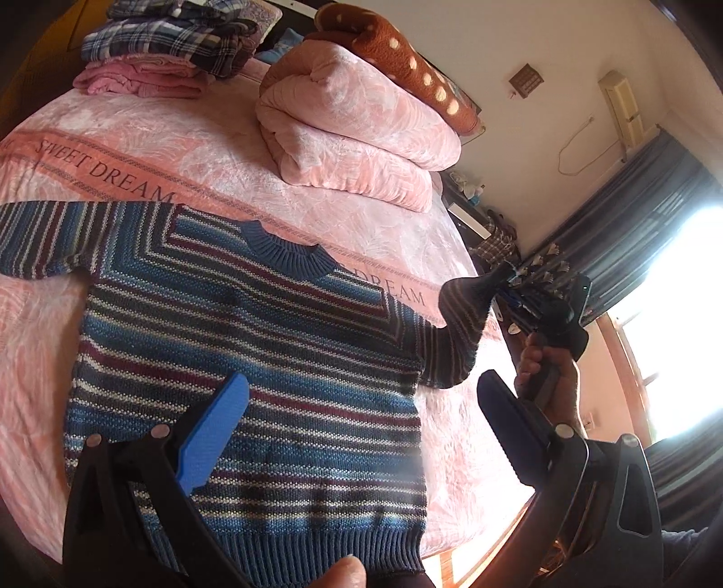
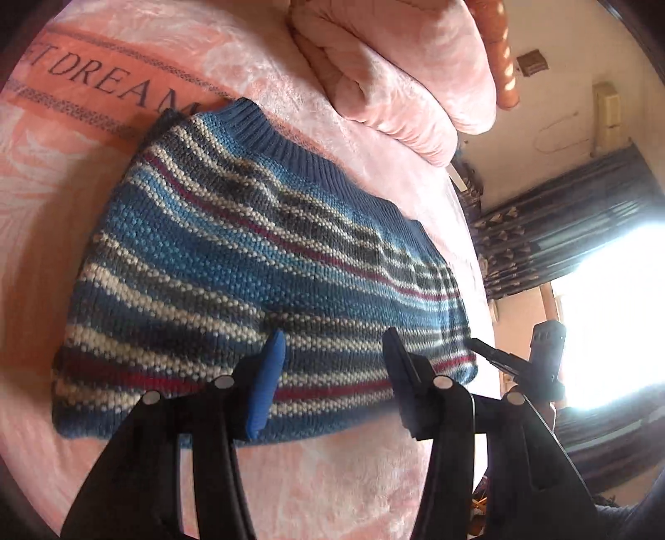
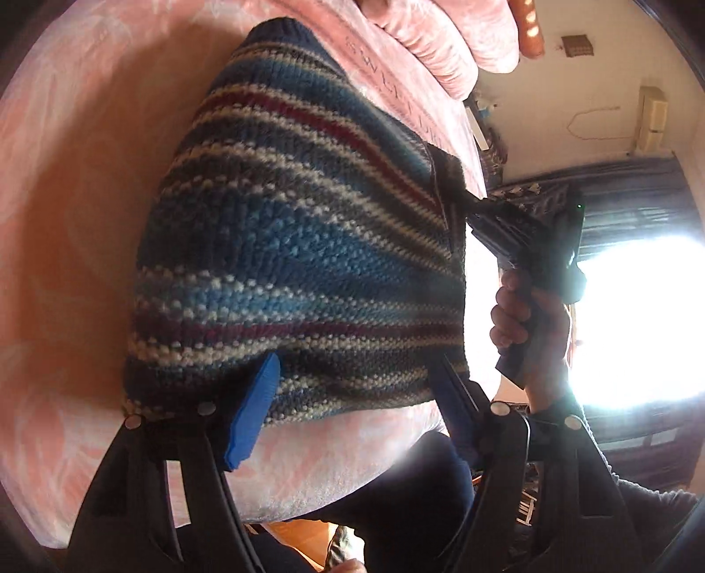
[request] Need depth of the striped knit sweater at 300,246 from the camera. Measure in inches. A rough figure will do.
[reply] 4 in
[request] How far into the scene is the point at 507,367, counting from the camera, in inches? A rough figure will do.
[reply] 8 in
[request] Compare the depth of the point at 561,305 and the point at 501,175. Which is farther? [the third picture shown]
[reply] the point at 501,175
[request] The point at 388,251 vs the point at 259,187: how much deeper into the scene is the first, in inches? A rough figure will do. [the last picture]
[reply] 2 in
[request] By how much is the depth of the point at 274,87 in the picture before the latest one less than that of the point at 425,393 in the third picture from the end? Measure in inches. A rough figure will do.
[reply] 9 in
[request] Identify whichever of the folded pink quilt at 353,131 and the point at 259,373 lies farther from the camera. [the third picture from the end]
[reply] the folded pink quilt at 353,131
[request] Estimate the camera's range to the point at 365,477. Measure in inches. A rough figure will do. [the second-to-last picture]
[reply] 7 in
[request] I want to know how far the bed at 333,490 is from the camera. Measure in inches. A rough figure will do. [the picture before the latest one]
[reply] 6 in
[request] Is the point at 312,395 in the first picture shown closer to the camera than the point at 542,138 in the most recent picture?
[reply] yep
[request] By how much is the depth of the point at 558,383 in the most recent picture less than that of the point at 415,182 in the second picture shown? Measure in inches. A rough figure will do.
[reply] 15 in
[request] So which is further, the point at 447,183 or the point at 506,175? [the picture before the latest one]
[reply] the point at 506,175
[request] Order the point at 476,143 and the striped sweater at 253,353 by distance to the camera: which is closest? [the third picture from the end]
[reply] the striped sweater at 253,353
